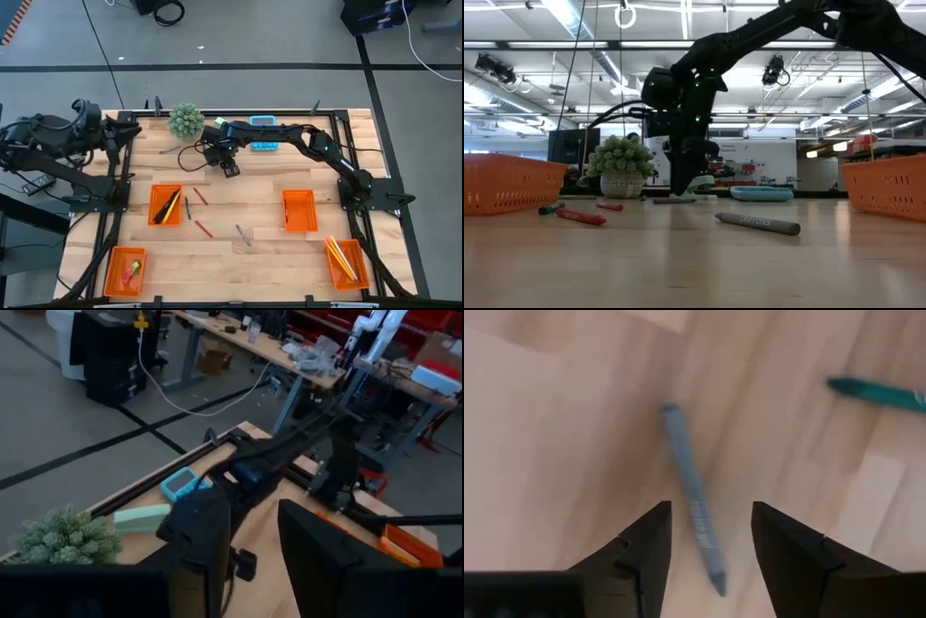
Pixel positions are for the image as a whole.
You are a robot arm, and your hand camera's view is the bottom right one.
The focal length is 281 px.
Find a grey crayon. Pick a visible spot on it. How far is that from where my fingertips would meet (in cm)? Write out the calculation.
Where the fingertips would meet: at (715, 512), depth ≈ 10.9 cm
Grey crayon: at (692, 507), depth ≈ 12.1 cm
Forward = object depth - fingertip depth = 12.1 - 10.9 = 1.2 cm
Right of the fingertips ≈ -0.9 cm
Down from the fingertips ≈ 0.0 cm
Straight-line distance = √(forward² + right² + down²) = √(1.2² + (-0.9)² + 0.0²) = 1.5 cm
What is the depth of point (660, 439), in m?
0.118
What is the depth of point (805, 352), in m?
0.120
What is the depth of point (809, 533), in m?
0.077
